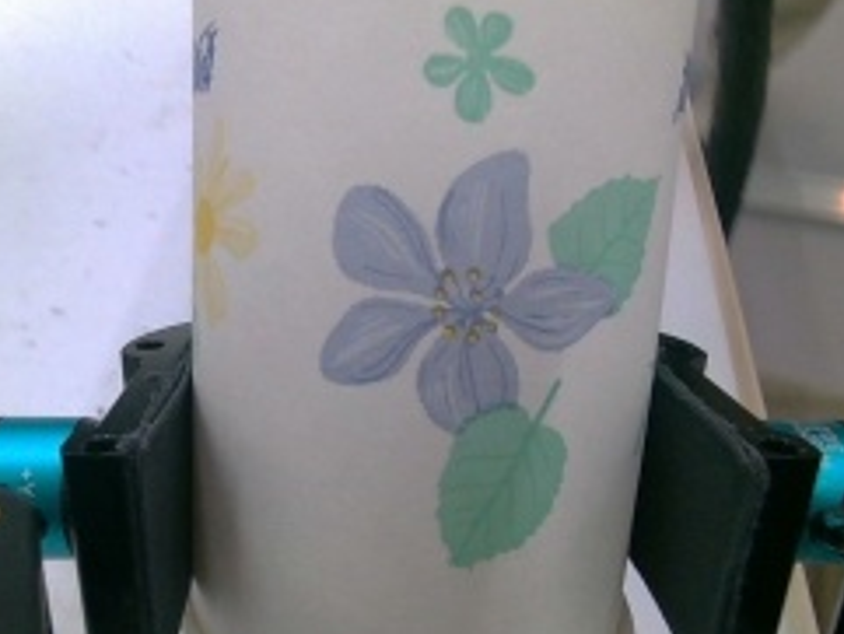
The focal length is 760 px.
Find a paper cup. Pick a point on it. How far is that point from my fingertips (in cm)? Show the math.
Where the fingertips would meet: at (401, 421), depth ≈ 11.4 cm
Paper cup: at (436, 103), depth ≈ 6.8 cm
Ahead = object depth - fingertip depth = 6.8 - 11.4 = -4.6 cm
Right of the fingertips ≈ -0.1 cm
Down from the fingertips ≈ -3.2 cm
Total distance = √(ahead² + right² + down²) = √((-4.6)² + (-0.1)² + (-3.2)²) = 5.6 cm
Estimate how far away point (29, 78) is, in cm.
33.3
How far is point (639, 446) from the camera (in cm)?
8.8
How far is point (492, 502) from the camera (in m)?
0.078
